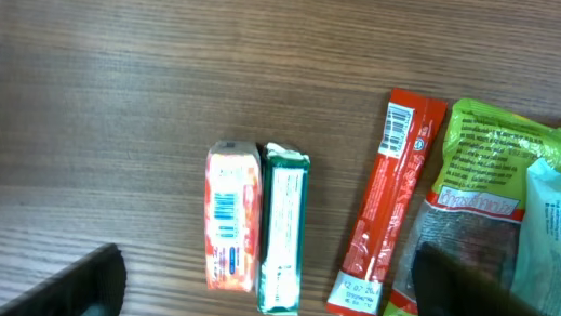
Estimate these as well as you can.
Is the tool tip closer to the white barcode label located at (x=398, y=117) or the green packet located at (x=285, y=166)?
That's the green packet.
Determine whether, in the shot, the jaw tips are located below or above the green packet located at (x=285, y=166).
In the shot, the jaw tips are below the green packet located at (x=285, y=166).
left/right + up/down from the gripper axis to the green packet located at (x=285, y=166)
You'd move 0.9 cm right and 2.7 cm down.
